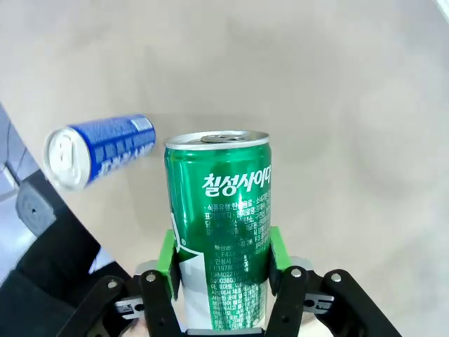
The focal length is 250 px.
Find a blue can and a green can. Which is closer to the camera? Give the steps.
Blue can: pixel (81, 152), depth ≈ 16.5 cm
Green can: pixel (219, 170), depth ≈ 10.1 cm
Depths: 10.1 < 16.5
Closer to the camera: green can
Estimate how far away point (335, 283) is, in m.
0.093
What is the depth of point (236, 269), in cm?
11.2
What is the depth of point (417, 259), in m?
0.290
